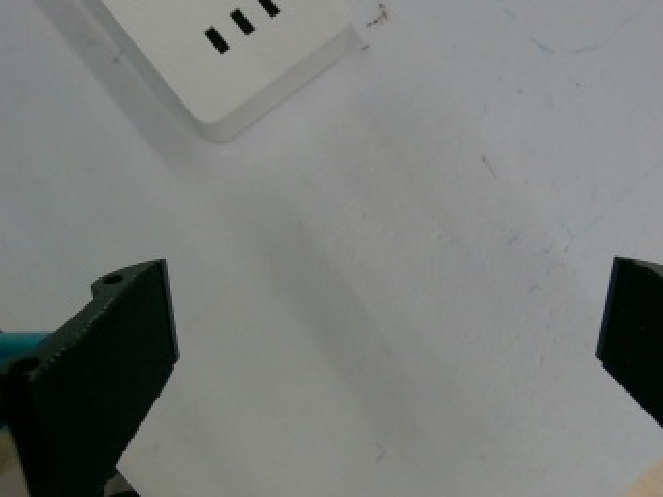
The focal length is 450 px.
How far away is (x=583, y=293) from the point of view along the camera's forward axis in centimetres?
23.5

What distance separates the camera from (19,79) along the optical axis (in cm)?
21.7

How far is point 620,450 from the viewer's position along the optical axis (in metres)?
0.232

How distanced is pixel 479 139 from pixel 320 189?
3.46 inches

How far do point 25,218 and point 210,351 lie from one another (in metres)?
0.108

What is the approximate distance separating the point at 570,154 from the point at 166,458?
256mm

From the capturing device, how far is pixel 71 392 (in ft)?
0.212

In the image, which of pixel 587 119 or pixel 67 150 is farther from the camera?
pixel 587 119

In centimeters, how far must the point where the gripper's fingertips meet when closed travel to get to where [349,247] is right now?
11.4

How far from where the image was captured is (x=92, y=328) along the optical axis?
7.0 cm

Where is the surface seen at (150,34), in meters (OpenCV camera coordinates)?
(-0.078, -0.093, 0.195)

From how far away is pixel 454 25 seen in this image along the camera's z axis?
0.236 meters

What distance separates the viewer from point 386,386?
224mm

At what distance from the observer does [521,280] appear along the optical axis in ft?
0.762

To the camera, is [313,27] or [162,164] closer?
[313,27]

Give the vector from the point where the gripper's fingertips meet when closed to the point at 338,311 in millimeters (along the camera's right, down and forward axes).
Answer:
(-7, 25, 112)

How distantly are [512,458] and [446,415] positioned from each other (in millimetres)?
42

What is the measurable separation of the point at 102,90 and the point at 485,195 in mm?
199

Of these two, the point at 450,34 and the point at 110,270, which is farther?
the point at 450,34

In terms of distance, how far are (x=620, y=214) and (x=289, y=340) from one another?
7.40 inches

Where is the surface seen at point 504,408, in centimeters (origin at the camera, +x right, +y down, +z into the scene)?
(8.8, 8.2, 22.8)

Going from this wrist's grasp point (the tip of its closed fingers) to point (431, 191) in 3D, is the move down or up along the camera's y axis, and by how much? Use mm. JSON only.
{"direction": "up", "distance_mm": 36}

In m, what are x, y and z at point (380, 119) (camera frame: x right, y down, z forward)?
(0.025, -0.066, 0.230)

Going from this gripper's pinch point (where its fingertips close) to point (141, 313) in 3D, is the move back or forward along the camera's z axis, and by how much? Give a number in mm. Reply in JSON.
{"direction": "back", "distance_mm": 26}

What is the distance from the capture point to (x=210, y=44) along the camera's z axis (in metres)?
0.196
